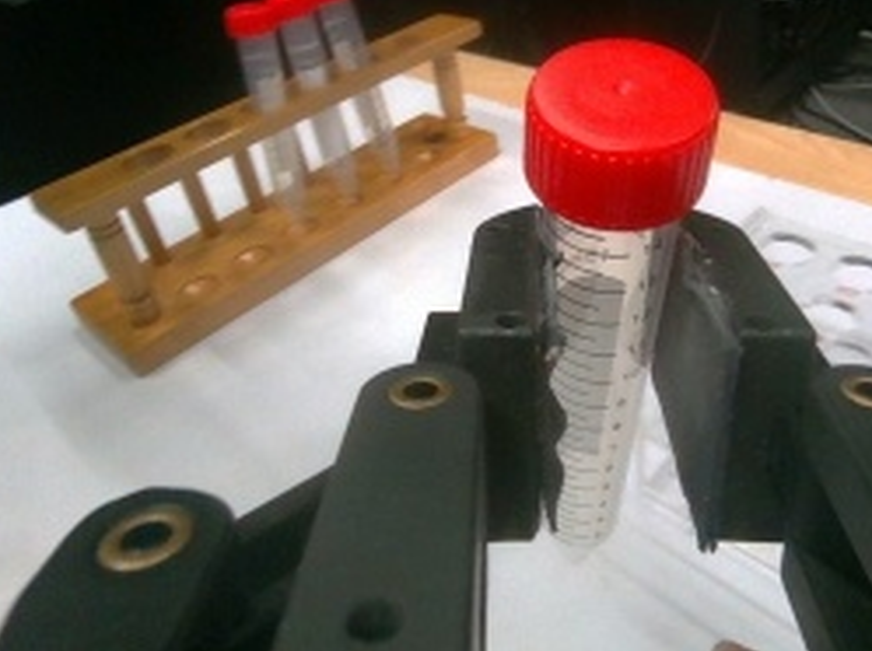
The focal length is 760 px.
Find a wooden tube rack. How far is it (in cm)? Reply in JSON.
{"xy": [169, 295], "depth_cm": 36.4}
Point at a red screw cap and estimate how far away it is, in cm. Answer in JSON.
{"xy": [625, 103], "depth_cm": 6.7}
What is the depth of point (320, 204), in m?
0.420
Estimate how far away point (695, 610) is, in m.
0.222
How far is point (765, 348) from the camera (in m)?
0.072
